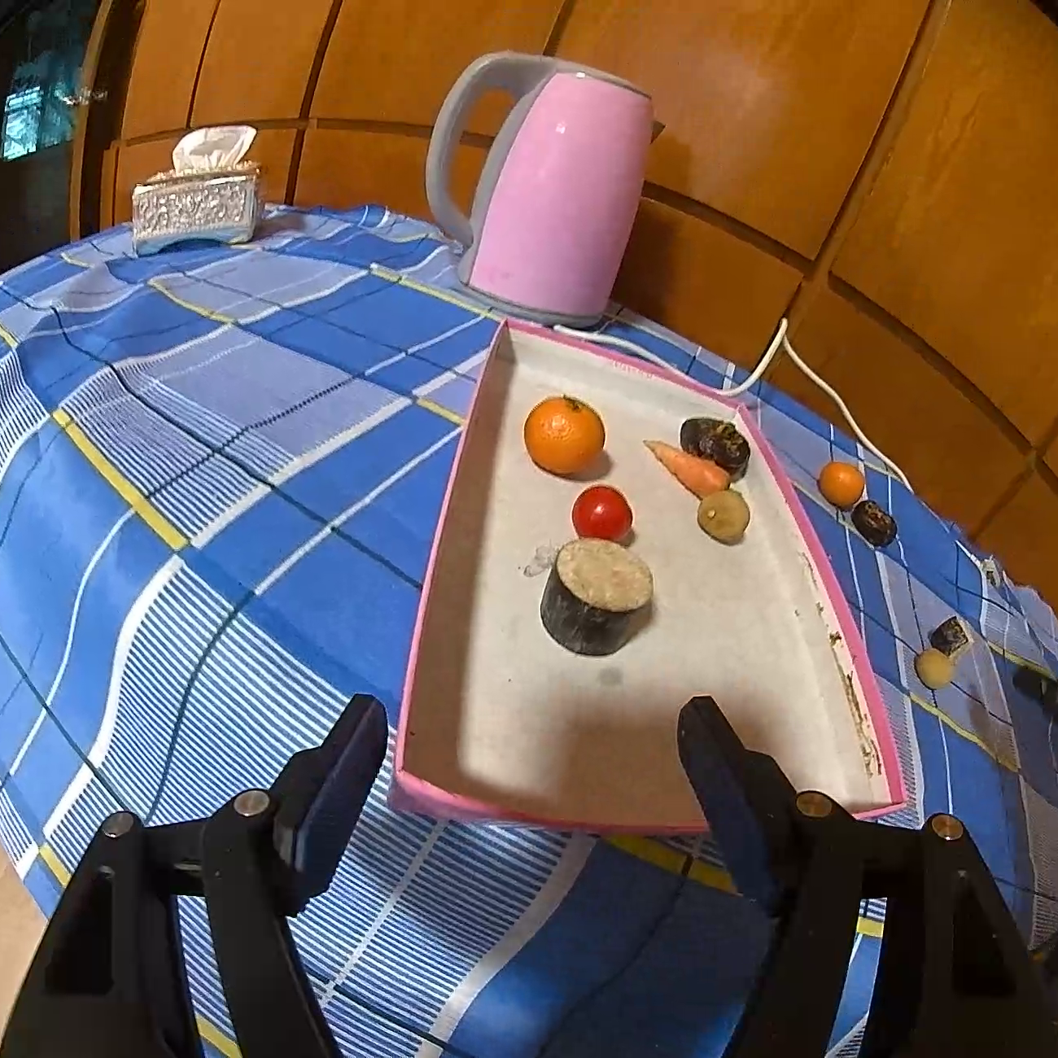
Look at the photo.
Image-space vertical direction of the orange at pixel (564, 431) relative to the tissue box at pixel (211, 203): up or down? down
As seen in the frame, should the tissue box at pixel (211, 203) be carried up or down to reach the tray at pixel (518, 729)? down
I need the tissue box at pixel (211, 203) at the orange at pixel (564, 431). Do I move it left or right in the picture? right
State whether the tissue box at pixel (211, 203) lies to the right or left of the tray at pixel (518, 729) as seen in the image. left
does moving the tissue box at pixel (211, 203) to the red tomato at pixel (600, 512) mean bringing it closer to the camera or farther from the camera? closer
